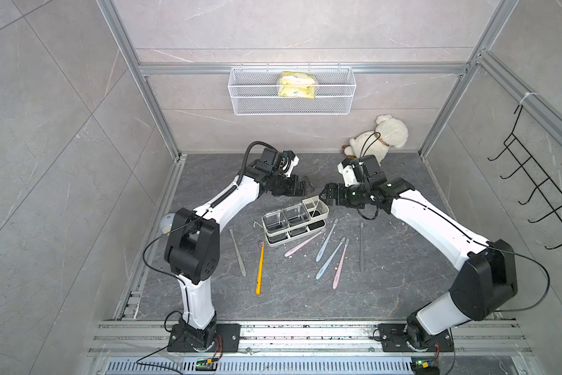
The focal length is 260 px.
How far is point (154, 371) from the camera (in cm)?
71.1
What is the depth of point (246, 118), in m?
1.123
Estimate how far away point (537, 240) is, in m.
0.721
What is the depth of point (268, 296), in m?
0.827
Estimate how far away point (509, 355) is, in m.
0.731
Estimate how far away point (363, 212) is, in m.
0.743
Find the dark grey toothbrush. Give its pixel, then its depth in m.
(362, 257), 0.906 m
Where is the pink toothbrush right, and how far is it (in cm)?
(338, 270), 87.6 cm
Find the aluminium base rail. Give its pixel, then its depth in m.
(120, 348), 0.742 m
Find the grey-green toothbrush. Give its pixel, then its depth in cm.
(240, 261), 89.4 cm
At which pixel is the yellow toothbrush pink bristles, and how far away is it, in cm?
(258, 291), 83.1 cm
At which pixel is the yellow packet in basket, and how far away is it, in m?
(295, 84), 0.891 m
